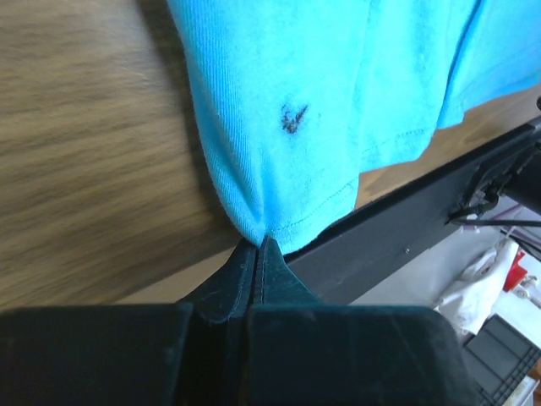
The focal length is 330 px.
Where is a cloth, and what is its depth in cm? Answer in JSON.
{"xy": [467, 302], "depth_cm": 67.1}
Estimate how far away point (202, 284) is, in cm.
9.1
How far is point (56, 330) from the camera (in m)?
0.03
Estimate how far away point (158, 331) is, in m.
0.03
